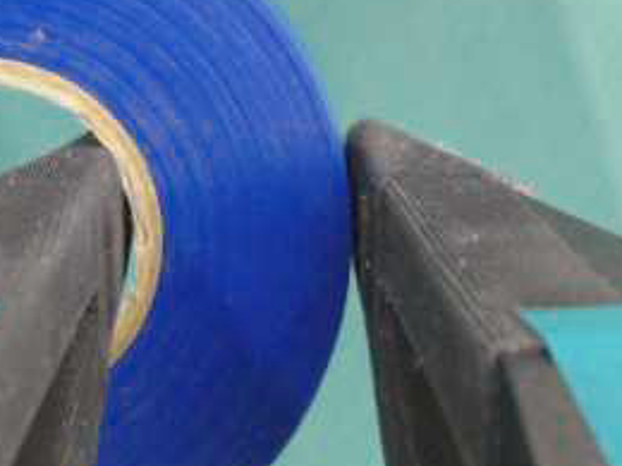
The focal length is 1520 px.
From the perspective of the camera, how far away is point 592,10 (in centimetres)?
23.2

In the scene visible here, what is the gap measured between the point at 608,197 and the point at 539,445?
0.484 feet

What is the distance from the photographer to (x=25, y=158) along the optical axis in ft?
0.76

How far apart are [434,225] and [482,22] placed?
4.42 inches

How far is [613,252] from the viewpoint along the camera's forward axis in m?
0.12

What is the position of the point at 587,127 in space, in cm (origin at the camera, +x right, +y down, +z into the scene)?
(4.1, -1.6, 23.2)

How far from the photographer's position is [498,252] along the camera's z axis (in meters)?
0.12

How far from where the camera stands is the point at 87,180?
134 mm

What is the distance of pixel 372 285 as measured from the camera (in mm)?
145

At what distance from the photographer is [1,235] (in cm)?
12.2

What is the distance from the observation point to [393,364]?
0.14 meters

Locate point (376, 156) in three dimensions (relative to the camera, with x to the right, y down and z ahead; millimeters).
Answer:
(6, -7, 142)

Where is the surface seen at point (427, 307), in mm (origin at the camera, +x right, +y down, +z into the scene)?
(9, 6, 120)

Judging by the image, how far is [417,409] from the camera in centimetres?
13.0
